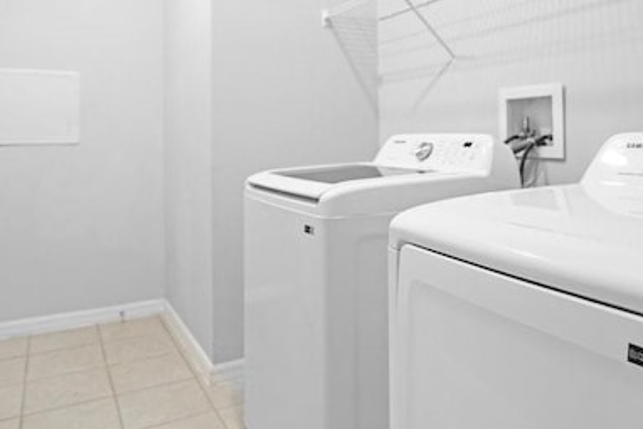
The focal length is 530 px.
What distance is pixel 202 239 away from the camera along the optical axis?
2470 millimetres

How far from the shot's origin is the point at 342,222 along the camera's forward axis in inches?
51.2

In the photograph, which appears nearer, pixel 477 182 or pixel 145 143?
pixel 477 182

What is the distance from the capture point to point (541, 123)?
5.49 ft

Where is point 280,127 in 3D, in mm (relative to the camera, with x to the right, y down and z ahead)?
(-179, -398, 2383)

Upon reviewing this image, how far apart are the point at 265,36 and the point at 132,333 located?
5.81ft

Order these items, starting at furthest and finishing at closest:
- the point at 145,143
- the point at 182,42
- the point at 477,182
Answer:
the point at 145,143 → the point at 182,42 → the point at 477,182

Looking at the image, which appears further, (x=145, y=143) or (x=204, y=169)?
(x=145, y=143)

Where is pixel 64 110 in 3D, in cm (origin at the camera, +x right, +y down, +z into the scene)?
(-141, -59, 302)

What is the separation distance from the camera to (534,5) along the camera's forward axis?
1651mm

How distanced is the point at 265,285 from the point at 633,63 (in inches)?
48.1

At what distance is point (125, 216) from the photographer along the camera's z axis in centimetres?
321

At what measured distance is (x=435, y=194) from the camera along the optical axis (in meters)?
1.43

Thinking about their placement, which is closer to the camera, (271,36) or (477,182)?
(477,182)

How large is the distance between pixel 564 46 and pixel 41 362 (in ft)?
8.74

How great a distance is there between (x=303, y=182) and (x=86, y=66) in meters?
2.15

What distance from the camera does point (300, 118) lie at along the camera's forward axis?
2411 millimetres

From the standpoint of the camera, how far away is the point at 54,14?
2943mm

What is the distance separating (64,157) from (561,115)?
2.62 m

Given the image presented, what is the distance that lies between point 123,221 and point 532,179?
238 cm

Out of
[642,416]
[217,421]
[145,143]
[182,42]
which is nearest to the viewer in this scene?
[642,416]

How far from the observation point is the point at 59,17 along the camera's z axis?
9.70ft

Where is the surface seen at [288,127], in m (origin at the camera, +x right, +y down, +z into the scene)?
(-0.14, -0.40, 2.40)
